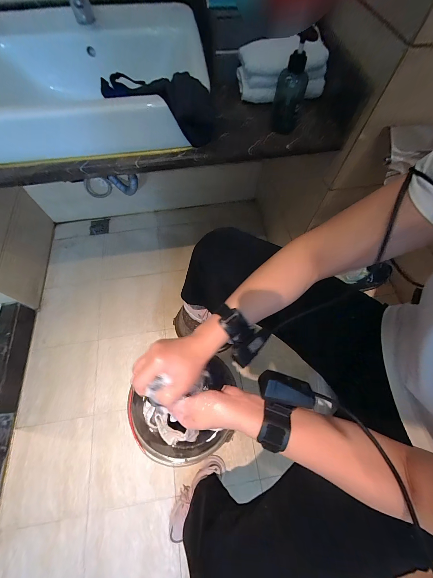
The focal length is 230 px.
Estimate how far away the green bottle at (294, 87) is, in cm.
51.5
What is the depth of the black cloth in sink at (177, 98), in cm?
46.0
